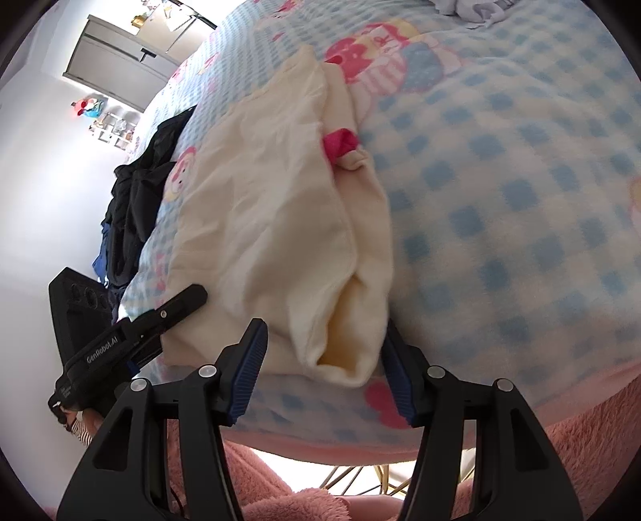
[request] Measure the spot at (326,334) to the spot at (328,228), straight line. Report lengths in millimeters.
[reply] about 46 mm
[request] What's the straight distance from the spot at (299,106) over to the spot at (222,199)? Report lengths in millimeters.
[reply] about 95 mm
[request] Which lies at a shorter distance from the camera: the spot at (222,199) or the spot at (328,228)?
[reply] the spot at (328,228)
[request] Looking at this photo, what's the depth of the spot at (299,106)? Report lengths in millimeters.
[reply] about 147 mm
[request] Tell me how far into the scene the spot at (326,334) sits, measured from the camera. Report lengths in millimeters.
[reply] about 99 mm
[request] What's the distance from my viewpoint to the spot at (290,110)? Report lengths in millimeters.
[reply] about 158 mm
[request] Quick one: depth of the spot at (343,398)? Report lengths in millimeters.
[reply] about 126 mm
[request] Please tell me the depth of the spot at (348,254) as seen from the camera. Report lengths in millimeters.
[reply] about 104 mm
